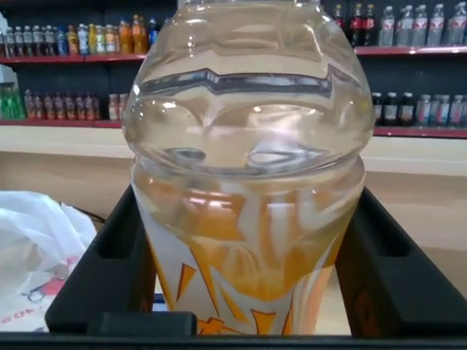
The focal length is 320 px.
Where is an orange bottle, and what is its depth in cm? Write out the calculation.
Location: (126, 44)
Endpoints: (125, 21), (125, 52)
Apparent size = 52 - 21 = 31 px
True size ≈ 19.0 cm
Distance = focal length * true size / apparent size = 320 * 19.0 / 31 = 196.1 cm
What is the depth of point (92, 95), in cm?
216.6
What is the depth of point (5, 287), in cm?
44.1
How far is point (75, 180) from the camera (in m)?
0.647
